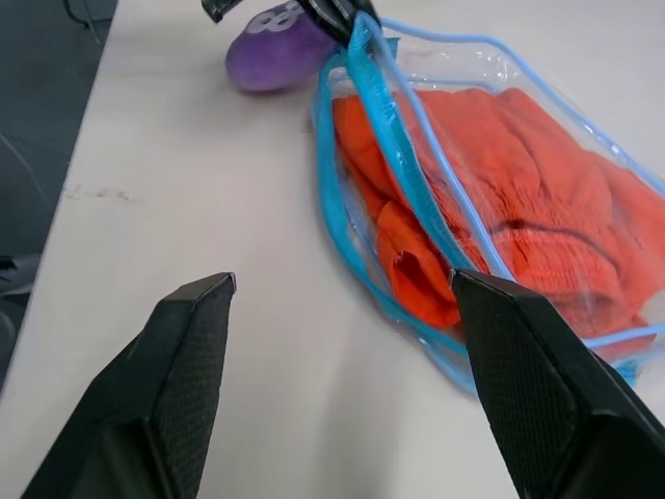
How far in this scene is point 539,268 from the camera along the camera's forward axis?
18.0 cm

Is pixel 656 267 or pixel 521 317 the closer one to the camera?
pixel 521 317

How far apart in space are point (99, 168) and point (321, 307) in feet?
0.526

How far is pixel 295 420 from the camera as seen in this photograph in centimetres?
15.1

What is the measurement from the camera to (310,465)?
142 millimetres

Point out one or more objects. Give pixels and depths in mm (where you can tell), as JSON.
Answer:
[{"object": "cloth", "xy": [519, 198], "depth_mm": 205}, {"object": "open pouch", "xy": [498, 64]}]

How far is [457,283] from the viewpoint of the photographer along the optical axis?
0.324 ft

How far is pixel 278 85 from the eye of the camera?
27.7cm

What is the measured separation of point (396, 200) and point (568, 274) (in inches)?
3.32

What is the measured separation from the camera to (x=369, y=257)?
0.207 m

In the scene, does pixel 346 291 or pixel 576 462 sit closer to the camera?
pixel 576 462

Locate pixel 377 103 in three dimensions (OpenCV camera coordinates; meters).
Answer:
(0.025, -0.069, 0.194)

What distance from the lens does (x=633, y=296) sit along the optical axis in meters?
0.191

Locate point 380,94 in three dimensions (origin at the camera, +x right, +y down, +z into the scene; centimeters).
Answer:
(2.6, -7.4, 19.5)

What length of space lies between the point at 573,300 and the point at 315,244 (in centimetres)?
12.1

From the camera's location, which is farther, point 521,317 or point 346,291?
point 346,291

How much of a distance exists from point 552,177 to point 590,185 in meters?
0.025

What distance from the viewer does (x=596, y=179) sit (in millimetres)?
230
